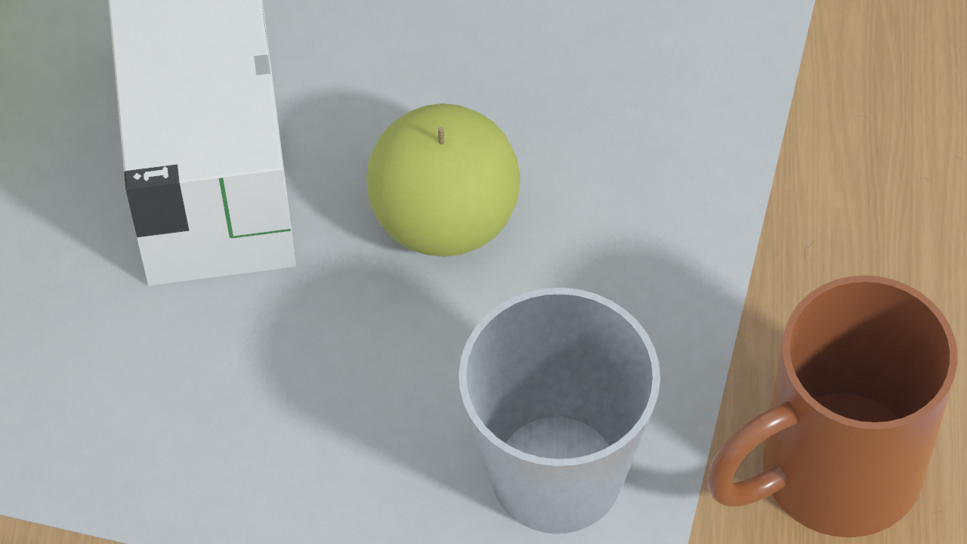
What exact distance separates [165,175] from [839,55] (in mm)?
328

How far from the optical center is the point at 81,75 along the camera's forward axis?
1.273 m

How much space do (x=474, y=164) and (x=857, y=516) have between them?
22.0 centimetres

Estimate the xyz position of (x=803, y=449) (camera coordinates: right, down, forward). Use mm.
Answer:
(128, 71, 1103)

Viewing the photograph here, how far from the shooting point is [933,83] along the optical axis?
1.266 m

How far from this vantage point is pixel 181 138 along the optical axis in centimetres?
115.7

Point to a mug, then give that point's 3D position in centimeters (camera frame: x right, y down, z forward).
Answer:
(855,375), at (15.8, 4.4, 116.7)

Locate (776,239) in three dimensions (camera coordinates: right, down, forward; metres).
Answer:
(0.130, -0.014, 1.226)

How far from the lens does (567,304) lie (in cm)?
111.4

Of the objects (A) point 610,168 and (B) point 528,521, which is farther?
(A) point 610,168

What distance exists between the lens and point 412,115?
3.917 ft

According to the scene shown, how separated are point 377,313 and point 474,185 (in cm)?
7.7

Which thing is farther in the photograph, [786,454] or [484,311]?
[484,311]

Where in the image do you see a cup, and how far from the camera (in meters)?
(558, 403), 1.170 meters

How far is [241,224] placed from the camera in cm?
118.3

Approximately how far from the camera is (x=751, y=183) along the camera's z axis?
4.067 ft

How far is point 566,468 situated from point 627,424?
72 millimetres

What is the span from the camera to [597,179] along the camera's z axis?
1.242 metres
